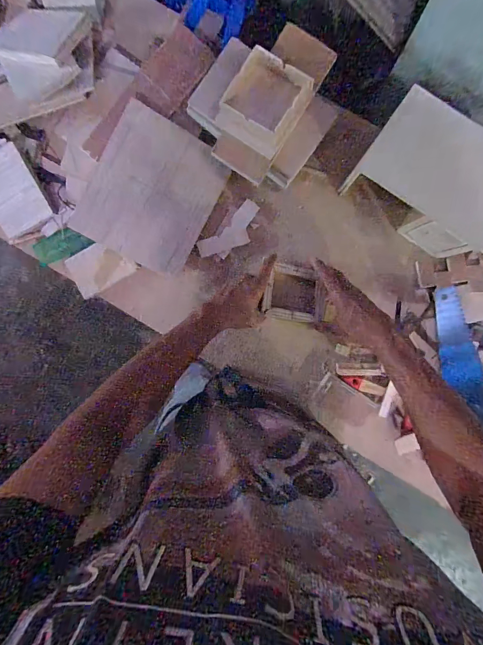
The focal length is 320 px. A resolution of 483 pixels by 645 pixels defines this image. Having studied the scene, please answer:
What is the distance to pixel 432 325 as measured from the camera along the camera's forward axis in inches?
22.43

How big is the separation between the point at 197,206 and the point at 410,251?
39.7cm

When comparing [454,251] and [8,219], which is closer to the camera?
[454,251]

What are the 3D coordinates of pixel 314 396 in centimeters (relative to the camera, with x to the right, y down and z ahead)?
(13.6, 13.8, 60.6)

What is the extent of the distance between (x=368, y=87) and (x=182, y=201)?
1.462ft

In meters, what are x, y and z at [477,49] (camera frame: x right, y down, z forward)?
(0.391, -0.452, 0.520)

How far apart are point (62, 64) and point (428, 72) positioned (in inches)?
25.07

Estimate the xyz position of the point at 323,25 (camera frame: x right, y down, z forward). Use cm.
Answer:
(15.4, -55.4, 58.4)

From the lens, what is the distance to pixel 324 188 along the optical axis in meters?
0.588

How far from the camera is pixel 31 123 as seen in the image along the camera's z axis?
0.577m

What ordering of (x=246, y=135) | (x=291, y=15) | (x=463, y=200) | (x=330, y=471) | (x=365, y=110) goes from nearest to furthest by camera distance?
(x=330, y=471), (x=463, y=200), (x=246, y=135), (x=291, y=15), (x=365, y=110)

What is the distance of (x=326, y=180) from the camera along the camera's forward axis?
0.583m

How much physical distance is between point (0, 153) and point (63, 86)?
170 mm

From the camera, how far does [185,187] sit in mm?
569

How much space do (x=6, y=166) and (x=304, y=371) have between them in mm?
662

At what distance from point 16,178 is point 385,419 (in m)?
0.797

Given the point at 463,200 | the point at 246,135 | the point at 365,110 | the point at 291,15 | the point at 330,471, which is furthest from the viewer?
the point at 365,110

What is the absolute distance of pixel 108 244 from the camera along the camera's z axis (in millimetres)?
579

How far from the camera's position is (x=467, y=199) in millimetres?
471

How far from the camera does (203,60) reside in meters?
0.556

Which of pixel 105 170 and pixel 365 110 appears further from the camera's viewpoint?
pixel 365 110

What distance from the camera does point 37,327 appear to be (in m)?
0.460
